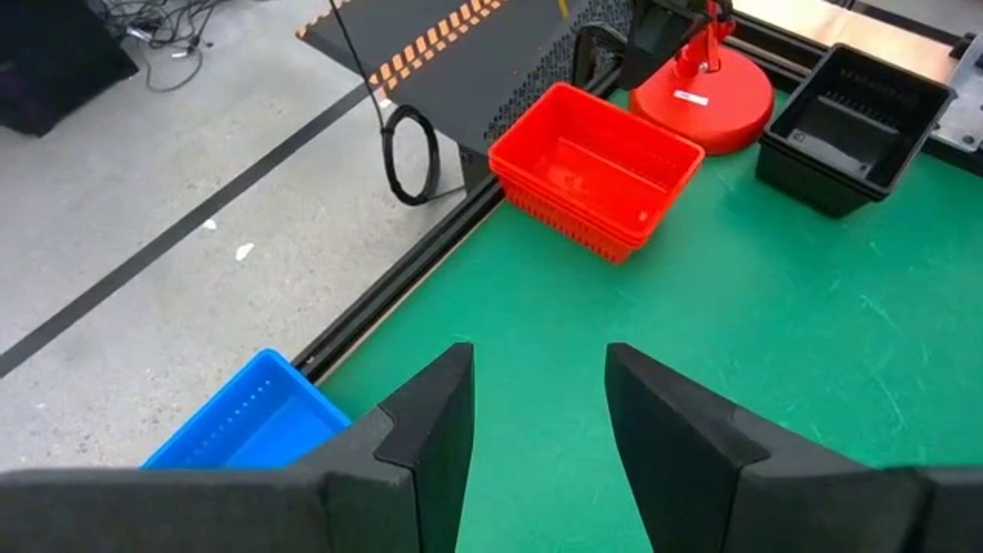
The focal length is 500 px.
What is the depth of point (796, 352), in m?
0.402
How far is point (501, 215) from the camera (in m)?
0.482
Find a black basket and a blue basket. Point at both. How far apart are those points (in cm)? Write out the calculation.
Black basket: pixel (845, 137), depth ~ 48.6 cm
Blue basket: pixel (268, 420), depth ~ 38.2 cm
Difference in the image plane ~ 57.7 cm
Depth difference = 48.6 - 38.2 = 10.4 cm
Distance = sqrt(difference in the image plane**2 + depth difference**2) = sqrt(57.7**2 + 10.4**2) = 58.6 cm
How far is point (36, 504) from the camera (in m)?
0.036
